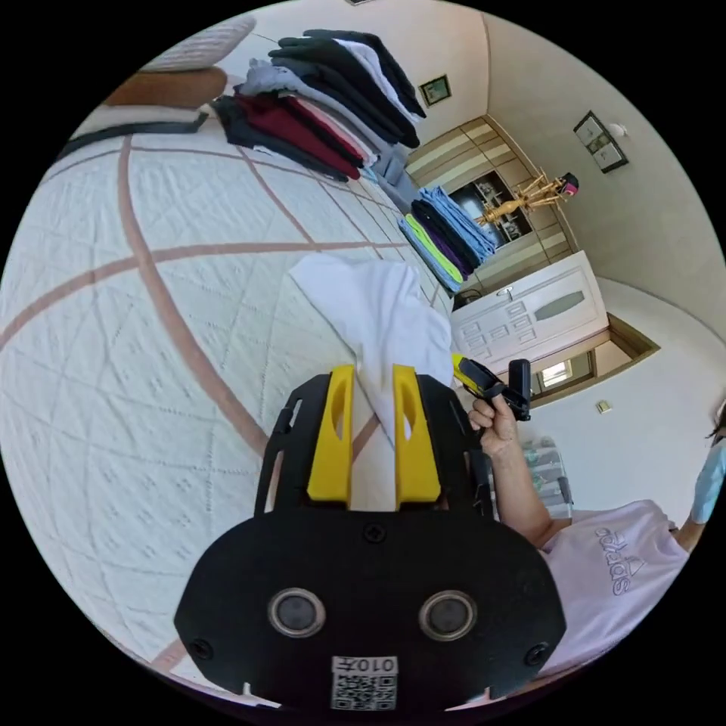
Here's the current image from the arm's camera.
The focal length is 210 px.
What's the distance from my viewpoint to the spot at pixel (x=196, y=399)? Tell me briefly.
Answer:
10 cm.
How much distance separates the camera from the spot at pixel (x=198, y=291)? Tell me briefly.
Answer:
11 cm or so.
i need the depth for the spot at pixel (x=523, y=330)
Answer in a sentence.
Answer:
That's 207 cm.
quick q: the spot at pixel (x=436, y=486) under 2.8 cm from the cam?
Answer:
no
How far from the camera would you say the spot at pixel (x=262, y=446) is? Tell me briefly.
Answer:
Somewhere near 12 cm.
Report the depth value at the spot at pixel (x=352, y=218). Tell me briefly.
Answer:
About 39 cm from the camera.
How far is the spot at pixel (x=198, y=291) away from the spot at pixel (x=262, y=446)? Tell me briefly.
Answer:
Best guess: 12 cm.
